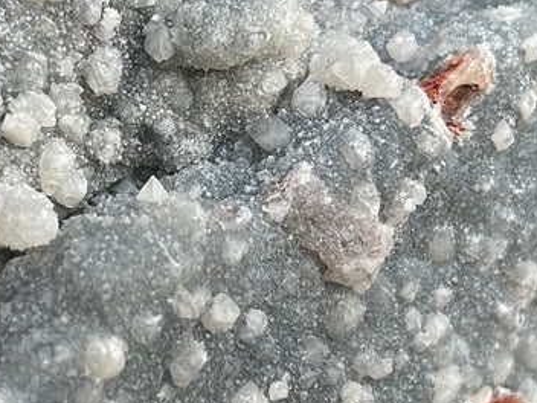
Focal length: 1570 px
Operator: At what distance from the camera does the reddish stained crystal at x=459, y=86 appear? Use centimetres. A rough figure will do.
Robot: 21 centimetres
Operator: Say the depth of the white apophyllite crystal at x=354, y=67. Use centimetres. A rough figure will do.
Robot: 20 centimetres
